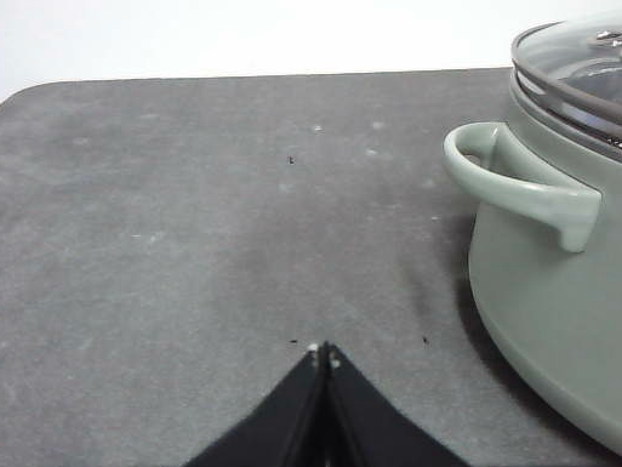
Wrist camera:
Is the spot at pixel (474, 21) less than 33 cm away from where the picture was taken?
no
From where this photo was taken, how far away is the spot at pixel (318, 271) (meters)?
0.357 m
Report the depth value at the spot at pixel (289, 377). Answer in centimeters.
11.0 cm
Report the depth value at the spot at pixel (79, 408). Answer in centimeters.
26.6 cm
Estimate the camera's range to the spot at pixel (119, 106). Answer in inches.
25.8 in
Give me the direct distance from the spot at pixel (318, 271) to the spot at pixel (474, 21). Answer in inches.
20.9 in
